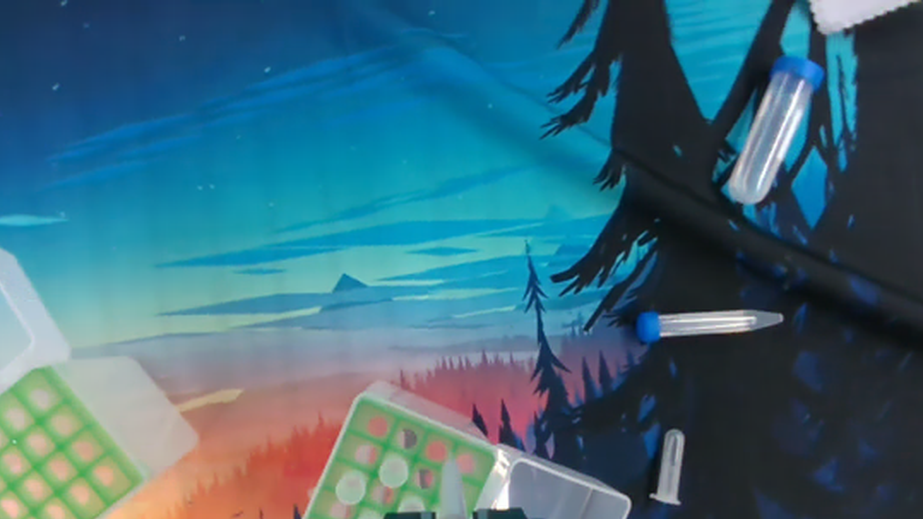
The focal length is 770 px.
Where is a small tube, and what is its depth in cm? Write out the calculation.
Location: (795, 74)
Edges: (736, 201), (805, 59)
Size in the image = √((805 − 736)² + (201 − 59)²) = 158 px
Actual size ≈ 10.8 cm
Depth = focal length × actual size / size in the image = 770 × 10.8 / 158 = 52.6 cm
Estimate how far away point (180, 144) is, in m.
0.55
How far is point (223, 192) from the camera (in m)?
0.55
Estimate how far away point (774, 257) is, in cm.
55.5
